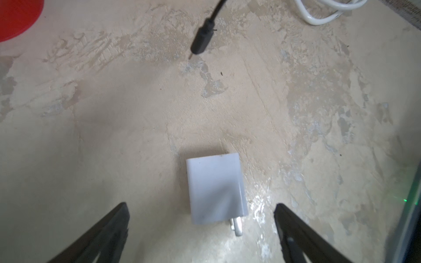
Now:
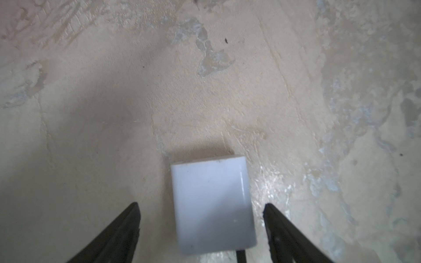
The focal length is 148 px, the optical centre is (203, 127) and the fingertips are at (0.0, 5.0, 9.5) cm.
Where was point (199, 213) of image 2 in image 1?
[208, 193]
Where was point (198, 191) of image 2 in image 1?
[207, 177]
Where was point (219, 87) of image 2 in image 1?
[217, 105]
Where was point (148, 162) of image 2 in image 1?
[163, 161]
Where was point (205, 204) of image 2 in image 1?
[212, 186]
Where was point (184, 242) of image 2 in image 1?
[197, 213]
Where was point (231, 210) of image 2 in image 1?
[231, 190]
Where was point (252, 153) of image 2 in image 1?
[242, 154]
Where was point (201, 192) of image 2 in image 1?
[209, 177]
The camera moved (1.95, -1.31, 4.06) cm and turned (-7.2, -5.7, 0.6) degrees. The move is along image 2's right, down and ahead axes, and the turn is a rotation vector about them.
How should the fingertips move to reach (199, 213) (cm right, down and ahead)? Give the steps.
In image 1: (208, 193)
Lens distortion: small
Without the rotation = (208, 193) rotated by (7.2, 5.7, -0.6) degrees = (223, 172)
Shift in y = 172 − 213 = -41 px
Pixels from centre = 172 − 127 = 45 px
Depth = (focal length × move down − pixels from centre × move ahead) ÷ shift = (148 × (-1.31) − 45 × 4.06) ÷ (-41) = (-193.88 − 182.7) ÷ (-41) = -376.58 ÷ (-41) = 9.2 cm
Right of the camera ≈ -0.3 cm
Down from the camera ≈ 5.0 cm
Offset = (right, down, depth) − fingertips = (-0.3, 5.0, 9.2) − (0.0, 5.0, 9.5) = (-0.3, 0.0, -0.3) cm
Between the fingers? yes
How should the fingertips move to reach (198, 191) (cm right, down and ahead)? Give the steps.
In image 1: (207, 177)
Lens distortion: small
Without the rotation = (207, 177) rotated by (7.2, 5.7, -0.6) degrees = (222, 157)
Shift in y = 157 − 191 = -34 px
Pixels from centre = 157 − 127 = 30 px
Depth = (focal length × move down − pixels from centre × move ahead) ÷ shift = (148 × (-1.31) − 30 × 4.06) ÷ (-34) = (-193.88 − 121.8) ÷ (-34) = -315.68 ÷ (-34) = 9.3 cm
Right of the camera ≈ -0.3 cm
Down from the camera ≈ 3.8 cm
Offset = (right, down, depth) − fingertips = (-0.3, 3.8, 9.3) − (0.0, 5.0, 9.5) = (-0.3, -1.2, -0.2) cm
Between the fingers? maybe
